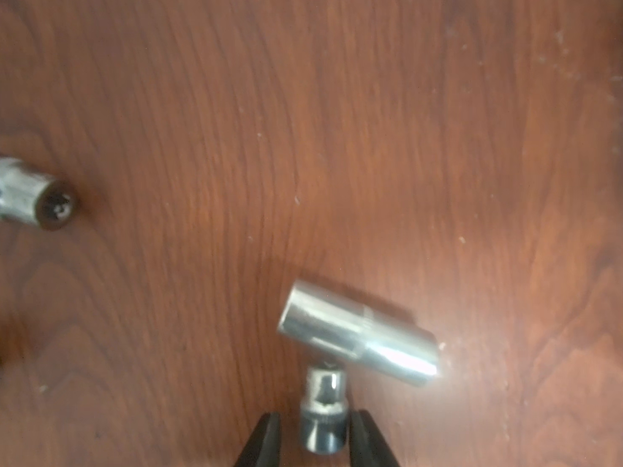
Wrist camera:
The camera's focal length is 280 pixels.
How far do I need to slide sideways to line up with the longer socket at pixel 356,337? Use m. From here, 0.012 m right.
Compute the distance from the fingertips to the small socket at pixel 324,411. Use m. About 0.005 m straight-line.
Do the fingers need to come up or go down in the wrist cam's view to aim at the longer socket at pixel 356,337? Shift up, then it points at the longer socket at pixel 356,337.
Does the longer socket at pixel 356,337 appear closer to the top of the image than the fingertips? Yes.
